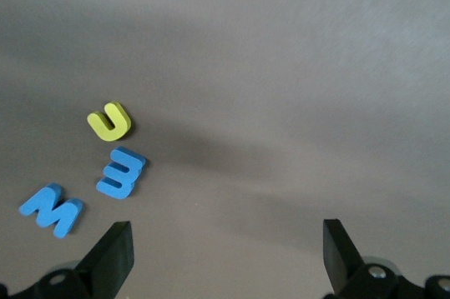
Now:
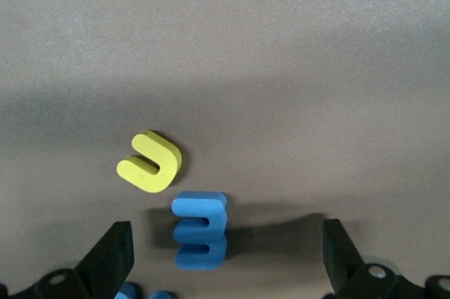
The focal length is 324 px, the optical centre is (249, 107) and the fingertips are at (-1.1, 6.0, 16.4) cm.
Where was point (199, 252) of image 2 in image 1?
[114, 185]
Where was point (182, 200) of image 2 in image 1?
[118, 151]
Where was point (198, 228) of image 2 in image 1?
[120, 171]
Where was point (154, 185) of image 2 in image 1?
[106, 136]
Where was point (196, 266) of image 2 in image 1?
[109, 192]
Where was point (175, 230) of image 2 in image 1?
[106, 167]
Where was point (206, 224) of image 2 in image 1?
[126, 171]
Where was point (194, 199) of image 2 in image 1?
[126, 154]
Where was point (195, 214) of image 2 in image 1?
[123, 163]
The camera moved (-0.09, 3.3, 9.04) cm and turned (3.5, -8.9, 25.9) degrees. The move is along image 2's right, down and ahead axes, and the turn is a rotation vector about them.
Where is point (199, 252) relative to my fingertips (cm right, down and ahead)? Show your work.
Match in image 1: (114, 185)
Lens distortion: small
Without the rotation = (114, 185) rotated by (-3.5, 8.9, -25.9) degrees = (216, 241)
Parallax in x = 216 - 199 = 17 px
Pixels from centre = 216 - 249 = -33 px
Depth = (focal length * move right - pixels from centre * move ahead) / parallax = (324 * (-0.09) - (-33) * 9.04) / 17 = (-29.16 - (-298.32)) / 17 = 269.16 / 17 = 15.8 cm
Right of the camera = (x - centre x) * depth / focal length = (199 - 249) * 15.8 / 324 = -2.4 cm
Down from the camera = (y - centre y) * depth / focal length = (252 - 107) * 15.8 / 324 = 7.1 cm
Offset = (right, down, depth) - fingertips = (-2.4, 7.1, 15.8) - (-1.1, 6.0, 16.4) = (-1.3, 1.1, -0.6) cm
Would the fingertips close on that exact spot? maybe
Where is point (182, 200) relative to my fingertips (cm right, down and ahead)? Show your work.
Match in image 1: (118, 151)
Lens distortion: small
Without the rotation = (118, 151) rotated by (-3.5, 8.9, -25.9) degrees = (206, 209)
Parallax in x = 206 - 182 = 24 px
Pixels from centre = 206 - 249 = -43 px
Depth = (focal length * move right - pixels from centre * move ahead) / parallax = (324 * (-0.09) - (-43) * 9.04) / 24 = (-29.16 - (-388.72)) / 24 = 359.56 / 24 = 15.0 cm
Right of the camera = (x - centre x) * depth / focal length = (182 - 249) * 15.0 / 324 = -3.1 cm
Down from the camera = (y - centre y) * depth / focal length = (200 - 107) * 15.0 / 324 = 4.3 cm
Offset = (right, down, depth) - fingertips = (-3.1, 4.3, 15.0) - (-1.1, 6.0, 16.4) = (-2.0, -1.7, -1.4) cm
Would the fingertips close on that exact spot? no
